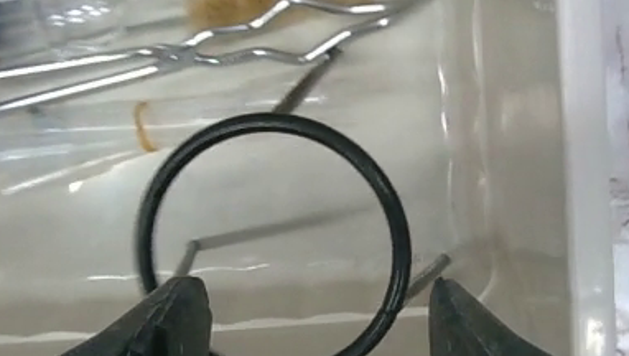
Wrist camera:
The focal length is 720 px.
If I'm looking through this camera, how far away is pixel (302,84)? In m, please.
0.324 metres
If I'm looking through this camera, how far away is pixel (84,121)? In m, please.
0.336 metres
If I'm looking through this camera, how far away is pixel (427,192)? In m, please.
0.327 metres
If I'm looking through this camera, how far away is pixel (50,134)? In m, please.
0.339 metres
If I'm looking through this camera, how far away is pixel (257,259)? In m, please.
0.341 metres
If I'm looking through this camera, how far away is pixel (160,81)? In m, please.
0.328 metres
